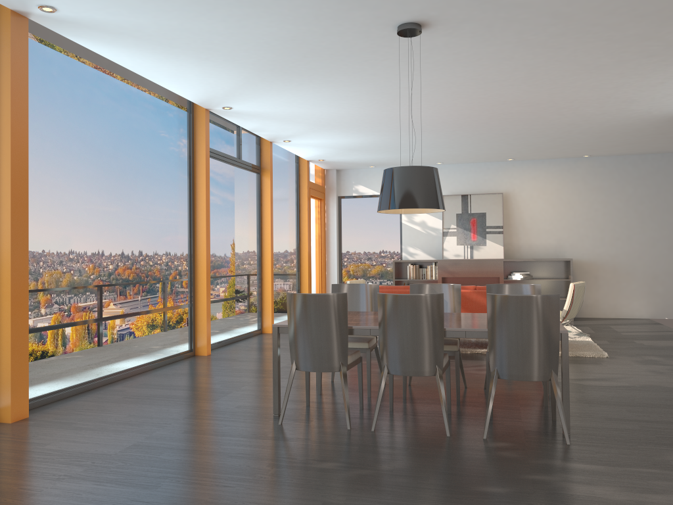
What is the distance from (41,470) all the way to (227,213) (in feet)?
17.6

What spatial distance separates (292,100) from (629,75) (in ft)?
12.4

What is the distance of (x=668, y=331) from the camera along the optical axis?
9294 millimetres

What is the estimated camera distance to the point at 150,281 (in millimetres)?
6548

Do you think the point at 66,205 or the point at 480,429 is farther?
the point at 66,205

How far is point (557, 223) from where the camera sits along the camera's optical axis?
11583mm

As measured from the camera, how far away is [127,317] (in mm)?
6132

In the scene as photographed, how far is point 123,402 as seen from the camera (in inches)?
197

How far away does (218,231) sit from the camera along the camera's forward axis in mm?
8175

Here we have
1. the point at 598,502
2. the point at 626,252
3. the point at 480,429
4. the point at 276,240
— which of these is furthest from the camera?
the point at 626,252

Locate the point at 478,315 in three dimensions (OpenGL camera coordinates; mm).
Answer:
(1234, -588, -5052)

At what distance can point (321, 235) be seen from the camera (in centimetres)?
1253

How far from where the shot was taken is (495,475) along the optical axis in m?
3.24

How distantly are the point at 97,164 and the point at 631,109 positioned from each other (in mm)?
6651

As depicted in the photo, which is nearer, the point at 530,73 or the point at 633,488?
the point at 633,488

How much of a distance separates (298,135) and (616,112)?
180 inches

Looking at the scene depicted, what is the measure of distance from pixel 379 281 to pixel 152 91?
7.14 m

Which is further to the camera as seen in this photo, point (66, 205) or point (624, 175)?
point (624, 175)

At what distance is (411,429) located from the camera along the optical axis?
13.5 ft

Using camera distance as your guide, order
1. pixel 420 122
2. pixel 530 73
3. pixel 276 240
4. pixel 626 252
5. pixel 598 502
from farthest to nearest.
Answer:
pixel 626 252 > pixel 276 240 > pixel 420 122 > pixel 530 73 > pixel 598 502

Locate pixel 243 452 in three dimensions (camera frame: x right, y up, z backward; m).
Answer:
(-0.59, -1.29, -3.67)

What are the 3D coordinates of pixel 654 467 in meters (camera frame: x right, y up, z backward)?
(1.82, -1.26, -3.34)

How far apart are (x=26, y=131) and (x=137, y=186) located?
1.79 metres
